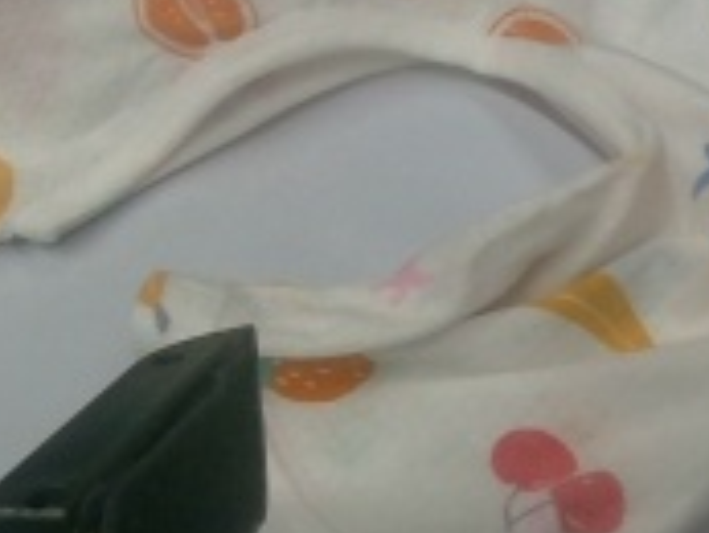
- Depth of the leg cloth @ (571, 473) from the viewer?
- 16.5cm
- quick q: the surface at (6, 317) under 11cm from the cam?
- no
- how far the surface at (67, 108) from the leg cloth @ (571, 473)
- 17.2cm
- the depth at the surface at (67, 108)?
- 26.1cm
